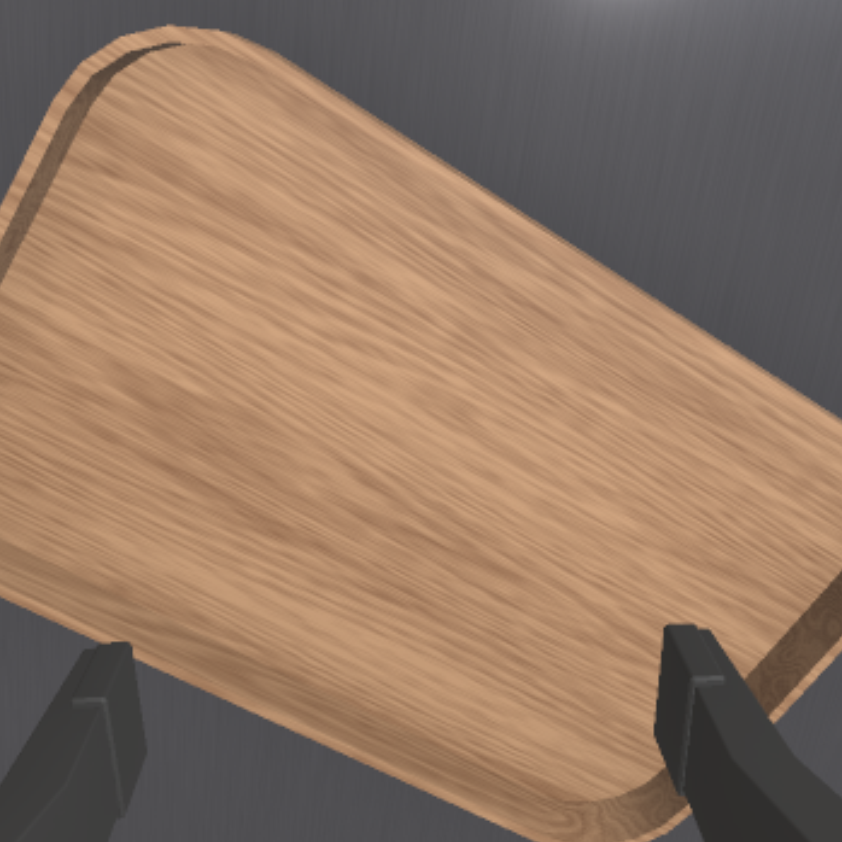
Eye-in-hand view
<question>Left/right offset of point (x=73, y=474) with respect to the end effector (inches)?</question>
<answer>3.6 in left, more or less.</answer>
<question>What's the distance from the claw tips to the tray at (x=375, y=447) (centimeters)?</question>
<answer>I'd put it at 8.8 cm.</answer>
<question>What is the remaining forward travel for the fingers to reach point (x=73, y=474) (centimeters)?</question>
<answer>Around 8.7 cm forward.</answer>
